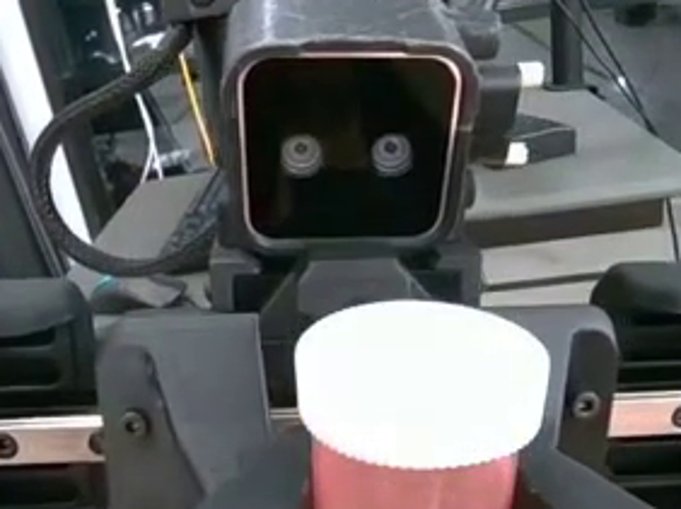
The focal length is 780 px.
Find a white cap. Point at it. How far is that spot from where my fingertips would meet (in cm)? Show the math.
Where the fingertips would meet: pixel (409, 452), depth ≈ 10.9 cm
White cap: pixel (423, 372), depth ≈ 9.0 cm
Forward = object depth - fingertip depth = 9.0 - 10.9 = -1.9 cm
Right of the fingertips ≈ 0.0 cm
Down from the fingertips ≈ -1.2 cm
Total distance = √(forward² + right² + down²) = √((-1.9)² + 0.0² + (-1.2)²) = 2.2 cm
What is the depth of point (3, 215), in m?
2.889
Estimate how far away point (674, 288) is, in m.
0.152
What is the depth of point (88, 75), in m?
3.534
